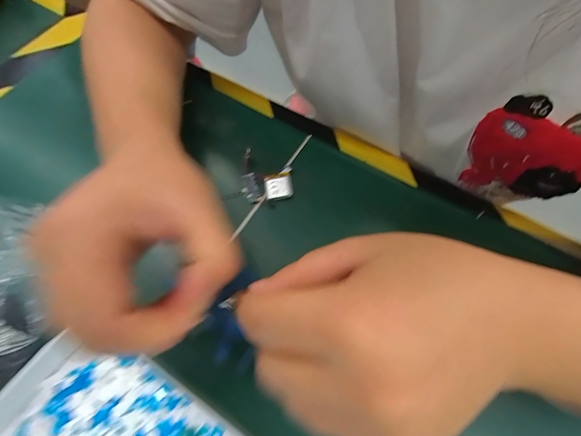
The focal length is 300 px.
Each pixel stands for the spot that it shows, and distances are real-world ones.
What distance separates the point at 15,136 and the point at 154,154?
1.045ft

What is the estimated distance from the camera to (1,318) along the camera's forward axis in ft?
0.692

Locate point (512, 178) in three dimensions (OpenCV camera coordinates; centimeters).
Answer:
(15.0, -2.7, 20.5)

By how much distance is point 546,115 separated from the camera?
0.167 metres

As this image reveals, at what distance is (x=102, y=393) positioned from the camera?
0.200 m

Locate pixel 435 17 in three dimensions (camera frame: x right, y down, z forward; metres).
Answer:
(0.086, -0.118, 0.180)

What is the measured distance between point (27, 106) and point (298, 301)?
1.339 ft

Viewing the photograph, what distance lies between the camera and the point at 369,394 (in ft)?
0.305

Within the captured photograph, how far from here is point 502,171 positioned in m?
0.206

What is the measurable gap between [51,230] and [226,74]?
382mm

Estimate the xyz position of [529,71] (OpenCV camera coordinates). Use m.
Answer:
(0.130, -0.080, 0.165)

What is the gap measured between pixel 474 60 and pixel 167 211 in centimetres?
19.2

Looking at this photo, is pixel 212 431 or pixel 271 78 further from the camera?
pixel 271 78

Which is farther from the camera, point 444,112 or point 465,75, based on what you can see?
point 444,112

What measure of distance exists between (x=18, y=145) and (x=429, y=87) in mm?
443

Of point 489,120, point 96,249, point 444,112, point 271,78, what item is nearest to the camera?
point 96,249

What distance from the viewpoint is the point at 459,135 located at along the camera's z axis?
0.700 feet

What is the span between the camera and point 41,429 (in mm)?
191

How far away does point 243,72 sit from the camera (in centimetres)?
44.3

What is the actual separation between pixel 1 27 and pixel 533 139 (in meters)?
0.560

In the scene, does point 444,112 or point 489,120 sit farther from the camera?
point 444,112

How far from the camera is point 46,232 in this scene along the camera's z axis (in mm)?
109

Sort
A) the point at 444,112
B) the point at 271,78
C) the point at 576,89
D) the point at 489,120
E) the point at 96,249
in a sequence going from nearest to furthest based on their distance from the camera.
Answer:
the point at 96,249 < the point at 576,89 < the point at 489,120 < the point at 444,112 < the point at 271,78
